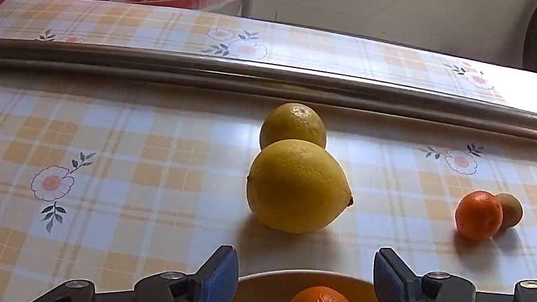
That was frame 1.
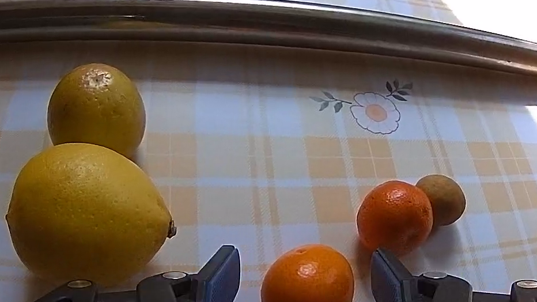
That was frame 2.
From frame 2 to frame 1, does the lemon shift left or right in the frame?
right
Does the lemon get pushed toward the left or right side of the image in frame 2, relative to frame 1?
left
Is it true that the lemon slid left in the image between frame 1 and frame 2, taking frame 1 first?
yes
